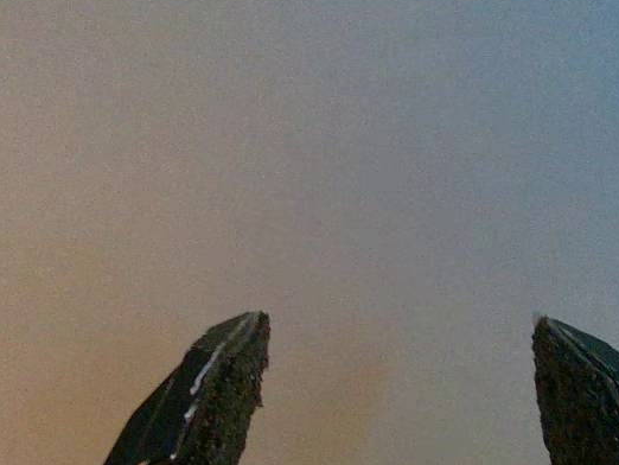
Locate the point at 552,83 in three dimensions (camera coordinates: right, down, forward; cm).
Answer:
(7.4, -4.6, 14.6)

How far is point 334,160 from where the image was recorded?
15.7 centimetres

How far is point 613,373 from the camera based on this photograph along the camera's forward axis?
0.078 meters

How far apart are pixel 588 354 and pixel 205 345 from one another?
70mm

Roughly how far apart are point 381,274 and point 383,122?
0.048 m

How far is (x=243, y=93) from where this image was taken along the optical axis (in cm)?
15.8

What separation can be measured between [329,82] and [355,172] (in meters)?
0.029

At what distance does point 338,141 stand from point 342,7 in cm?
4.0

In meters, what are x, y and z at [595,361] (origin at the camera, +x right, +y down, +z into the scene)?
(0.050, 0.023, 0.082)

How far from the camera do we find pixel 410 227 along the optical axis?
6.10 inches

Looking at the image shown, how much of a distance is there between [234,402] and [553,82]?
0.427 feet

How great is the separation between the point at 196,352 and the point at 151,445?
0.019 metres

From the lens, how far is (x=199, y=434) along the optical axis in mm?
77

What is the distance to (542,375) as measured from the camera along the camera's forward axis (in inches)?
3.95

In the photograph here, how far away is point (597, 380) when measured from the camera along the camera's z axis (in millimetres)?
79

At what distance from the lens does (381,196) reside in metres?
0.155

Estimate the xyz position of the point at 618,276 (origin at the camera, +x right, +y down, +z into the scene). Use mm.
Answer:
(97, 14, 147)

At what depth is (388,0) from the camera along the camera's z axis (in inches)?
5.89
